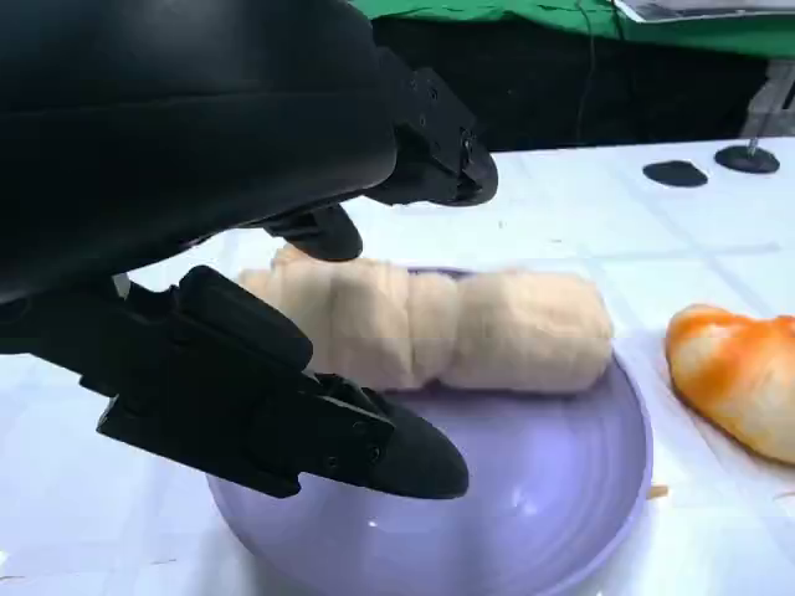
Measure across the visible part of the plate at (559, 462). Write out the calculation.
Real size ≈ 16.1 cm
Edge pixels: (231, 527), (652, 467)
Size in the image = √((652 - 231)² + (527 - 467)²) = 425 px
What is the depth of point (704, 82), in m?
0.731
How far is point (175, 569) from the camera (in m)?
0.192
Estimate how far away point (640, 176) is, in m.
0.474
